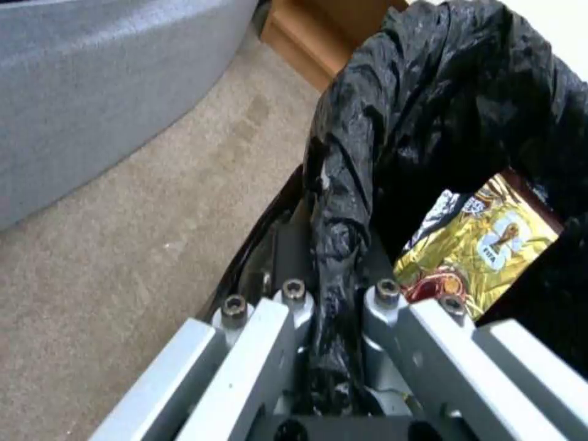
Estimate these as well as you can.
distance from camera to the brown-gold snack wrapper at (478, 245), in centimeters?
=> I'd say 20.3 cm.
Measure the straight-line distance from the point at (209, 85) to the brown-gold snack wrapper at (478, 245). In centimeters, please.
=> About 55.6 cm apart.
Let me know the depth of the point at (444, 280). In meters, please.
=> About 0.208 m.
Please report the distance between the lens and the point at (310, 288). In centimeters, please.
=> 9.0 cm.
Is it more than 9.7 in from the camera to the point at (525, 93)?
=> no
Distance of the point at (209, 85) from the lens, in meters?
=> That's 0.615 m.
